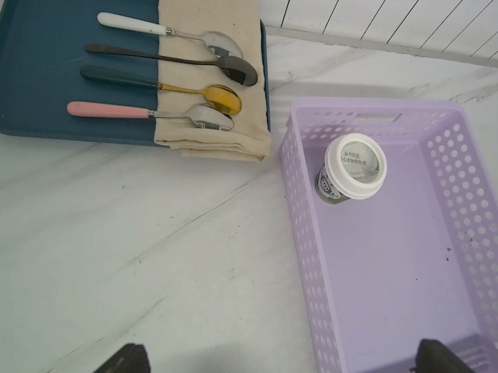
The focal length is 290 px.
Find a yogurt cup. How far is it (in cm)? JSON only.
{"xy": [351, 174], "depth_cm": 31.7}
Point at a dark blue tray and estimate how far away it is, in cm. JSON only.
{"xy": [31, 80], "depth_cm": 31.7}
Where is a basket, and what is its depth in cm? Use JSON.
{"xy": [411, 266], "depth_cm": 38.0}
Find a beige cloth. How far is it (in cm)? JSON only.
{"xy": [201, 5], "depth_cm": 38.4}
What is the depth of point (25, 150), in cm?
29.8
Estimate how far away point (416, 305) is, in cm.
36.6
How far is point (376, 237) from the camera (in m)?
0.380
